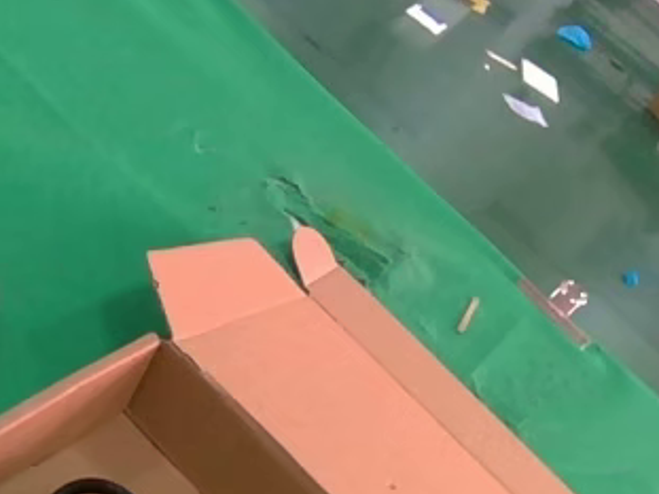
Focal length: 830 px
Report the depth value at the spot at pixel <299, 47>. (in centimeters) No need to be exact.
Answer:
266 centimeters
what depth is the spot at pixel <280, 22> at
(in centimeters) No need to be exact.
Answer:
270 centimeters
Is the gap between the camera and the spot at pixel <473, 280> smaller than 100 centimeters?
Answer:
yes
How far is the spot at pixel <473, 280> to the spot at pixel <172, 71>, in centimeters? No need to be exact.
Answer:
28 centimeters
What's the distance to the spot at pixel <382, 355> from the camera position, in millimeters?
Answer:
518 millimeters
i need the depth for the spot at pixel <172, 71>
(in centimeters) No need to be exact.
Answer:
63 centimeters
